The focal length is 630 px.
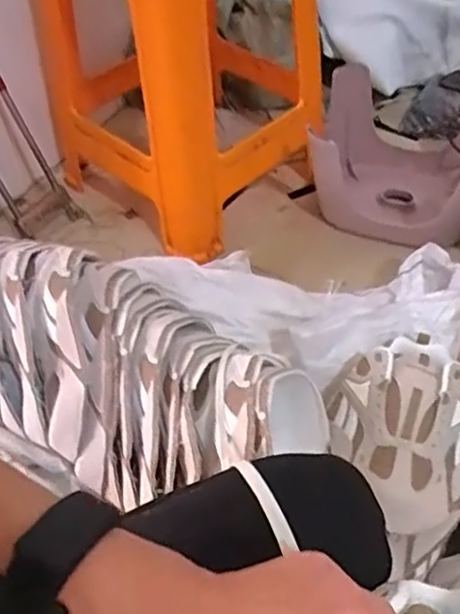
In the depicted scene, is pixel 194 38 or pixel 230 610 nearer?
pixel 230 610

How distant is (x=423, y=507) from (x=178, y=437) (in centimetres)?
24.0

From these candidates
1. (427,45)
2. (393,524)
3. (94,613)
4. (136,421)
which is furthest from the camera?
(427,45)

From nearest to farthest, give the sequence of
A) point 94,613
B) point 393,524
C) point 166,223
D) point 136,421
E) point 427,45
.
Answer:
1. point 94,613
2. point 393,524
3. point 136,421
4. point 166,223
5. point 427,45

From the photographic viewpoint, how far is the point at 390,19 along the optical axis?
1.255m

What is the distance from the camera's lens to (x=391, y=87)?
4.386 ft

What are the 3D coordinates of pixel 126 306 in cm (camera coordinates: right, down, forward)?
(-10.9, 0.1, 67.1)

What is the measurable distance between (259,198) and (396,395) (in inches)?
22.09

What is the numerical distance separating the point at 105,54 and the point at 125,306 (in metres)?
0.595

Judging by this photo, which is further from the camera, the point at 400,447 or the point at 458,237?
the point at 458,237

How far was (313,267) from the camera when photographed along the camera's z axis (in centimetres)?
104.9

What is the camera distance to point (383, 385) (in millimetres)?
664

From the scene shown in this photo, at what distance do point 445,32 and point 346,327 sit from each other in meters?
0.849

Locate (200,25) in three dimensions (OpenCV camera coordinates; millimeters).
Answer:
(-37, -366, 856)

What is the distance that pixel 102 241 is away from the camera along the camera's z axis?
103.8cm

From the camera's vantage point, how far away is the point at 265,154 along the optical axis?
1000mm

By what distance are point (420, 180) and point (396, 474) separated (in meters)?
0.646

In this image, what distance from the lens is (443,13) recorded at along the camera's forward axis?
1.276 meters

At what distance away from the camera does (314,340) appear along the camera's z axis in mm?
739

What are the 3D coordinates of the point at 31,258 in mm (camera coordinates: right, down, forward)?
(-211, -50, 683)

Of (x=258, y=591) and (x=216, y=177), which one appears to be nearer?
(x=258, y=591)

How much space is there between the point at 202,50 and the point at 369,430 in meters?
0.550

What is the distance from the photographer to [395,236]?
1.006m
